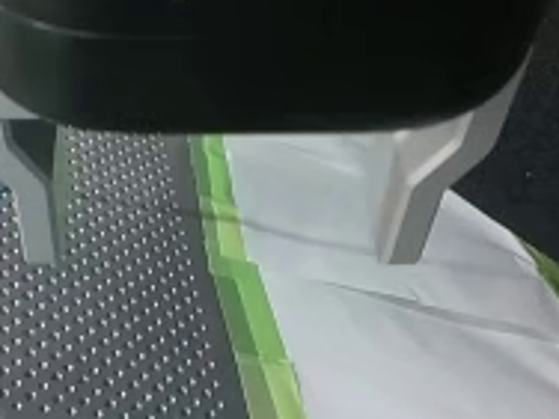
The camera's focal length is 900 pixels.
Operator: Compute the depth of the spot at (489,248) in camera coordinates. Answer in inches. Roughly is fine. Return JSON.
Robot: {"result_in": 42}
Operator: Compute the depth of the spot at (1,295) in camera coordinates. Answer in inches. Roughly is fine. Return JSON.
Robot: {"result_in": 27}
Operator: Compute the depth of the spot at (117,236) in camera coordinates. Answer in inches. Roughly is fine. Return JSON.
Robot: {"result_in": 32}
